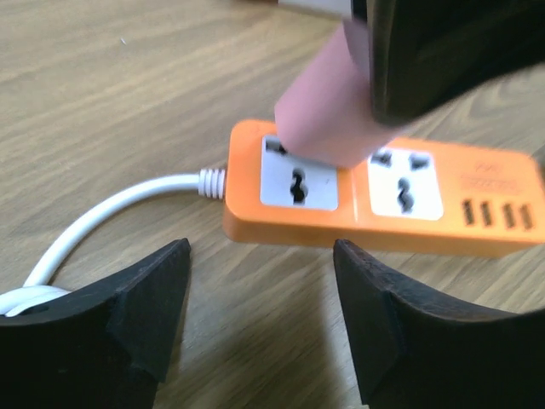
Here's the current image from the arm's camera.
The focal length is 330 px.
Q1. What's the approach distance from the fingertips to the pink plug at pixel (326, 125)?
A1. Approximately 1.5 centimeters.

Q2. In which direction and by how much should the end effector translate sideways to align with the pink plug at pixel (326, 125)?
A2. Right 2.4 centimeters.

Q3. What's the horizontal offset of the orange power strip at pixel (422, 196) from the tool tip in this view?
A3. Right 7.4 centimeters.

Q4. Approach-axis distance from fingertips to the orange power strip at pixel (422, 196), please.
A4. Approximately 1.8 centimeters.

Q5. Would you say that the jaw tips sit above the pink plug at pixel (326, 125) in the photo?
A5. No.

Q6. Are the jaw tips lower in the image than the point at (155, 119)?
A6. Yes.

